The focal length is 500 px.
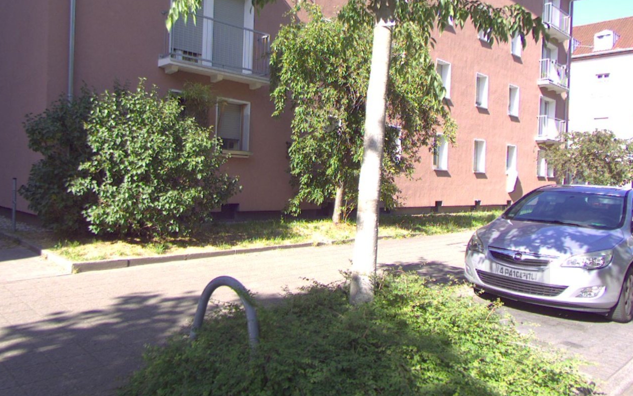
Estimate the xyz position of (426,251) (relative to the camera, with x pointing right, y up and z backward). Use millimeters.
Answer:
(2088, -993, -9908)

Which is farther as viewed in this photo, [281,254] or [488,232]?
[281,254]

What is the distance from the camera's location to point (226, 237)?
31.8 feet

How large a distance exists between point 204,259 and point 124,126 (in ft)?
8.29

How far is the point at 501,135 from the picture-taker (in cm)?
2371

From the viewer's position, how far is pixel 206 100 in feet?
36.9

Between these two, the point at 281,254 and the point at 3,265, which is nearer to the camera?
the point at 3,265

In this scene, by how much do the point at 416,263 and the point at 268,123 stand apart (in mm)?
6355

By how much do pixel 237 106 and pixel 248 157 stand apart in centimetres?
134

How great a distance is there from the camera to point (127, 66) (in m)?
10.3

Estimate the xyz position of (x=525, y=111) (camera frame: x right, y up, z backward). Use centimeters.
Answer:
(1024, 416, -2563)

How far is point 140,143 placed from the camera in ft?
25.0

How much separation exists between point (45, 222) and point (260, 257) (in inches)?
144

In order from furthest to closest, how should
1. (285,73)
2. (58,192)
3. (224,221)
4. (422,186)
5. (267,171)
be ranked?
(422,186) → (267,171) → (224,221) → (285,73) → (58,192)

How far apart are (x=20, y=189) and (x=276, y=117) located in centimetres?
698

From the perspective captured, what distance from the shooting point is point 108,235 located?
28.5 ft

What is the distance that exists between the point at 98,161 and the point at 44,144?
2225 millimetres

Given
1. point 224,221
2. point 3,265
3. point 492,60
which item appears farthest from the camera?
point 492,60

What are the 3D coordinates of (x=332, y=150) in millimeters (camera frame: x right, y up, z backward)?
(340, 1032, -11336)

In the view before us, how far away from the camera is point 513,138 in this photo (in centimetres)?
2465

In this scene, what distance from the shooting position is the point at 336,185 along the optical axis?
12966 millimetres

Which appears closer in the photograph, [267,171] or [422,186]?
[267,171]

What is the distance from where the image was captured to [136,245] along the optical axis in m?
8.04
